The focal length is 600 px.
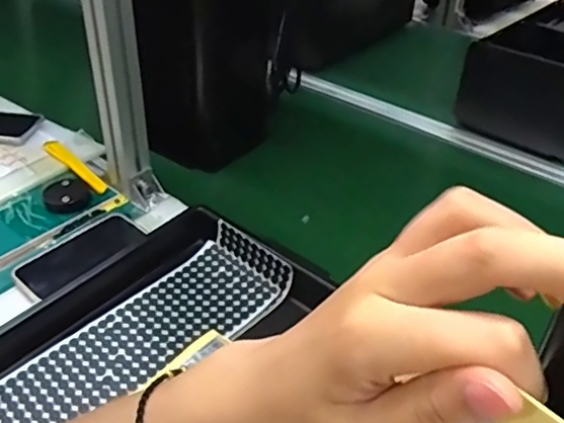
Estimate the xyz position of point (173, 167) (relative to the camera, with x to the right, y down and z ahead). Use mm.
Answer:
(-154, -63, 844)

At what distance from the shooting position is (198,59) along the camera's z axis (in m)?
0.79

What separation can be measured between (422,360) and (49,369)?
1.539ft

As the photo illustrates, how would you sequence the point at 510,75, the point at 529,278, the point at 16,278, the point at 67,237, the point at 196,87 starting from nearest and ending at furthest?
the point at 529,278, the point at 16,278, the point at 67,237, the point at 196,87, the point at 510,75

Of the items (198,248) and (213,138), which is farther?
(213,138)

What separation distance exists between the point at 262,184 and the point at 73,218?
0.825ft

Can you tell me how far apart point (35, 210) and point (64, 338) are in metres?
0.25

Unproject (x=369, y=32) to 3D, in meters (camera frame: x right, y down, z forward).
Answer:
(0.171, -0.351, 1.189)

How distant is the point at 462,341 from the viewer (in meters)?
0.17

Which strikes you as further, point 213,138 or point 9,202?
point 213,138

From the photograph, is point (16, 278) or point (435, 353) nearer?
point (435, 353)

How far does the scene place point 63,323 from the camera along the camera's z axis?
59.0cm

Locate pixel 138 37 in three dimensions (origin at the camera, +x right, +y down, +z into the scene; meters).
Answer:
(-0.174, -0.210, 0.718)

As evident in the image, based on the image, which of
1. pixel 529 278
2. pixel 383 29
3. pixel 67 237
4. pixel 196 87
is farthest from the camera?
pixel 383 29

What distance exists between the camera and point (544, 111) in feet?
3.14

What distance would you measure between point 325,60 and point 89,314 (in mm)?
700

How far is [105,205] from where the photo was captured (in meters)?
0.78

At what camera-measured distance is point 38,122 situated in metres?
0.92

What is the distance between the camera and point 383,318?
184mm

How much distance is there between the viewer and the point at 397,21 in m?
1.29

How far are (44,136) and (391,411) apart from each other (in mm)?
830

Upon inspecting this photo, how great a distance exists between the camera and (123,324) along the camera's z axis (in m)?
0.60

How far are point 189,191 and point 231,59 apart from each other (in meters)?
0.19
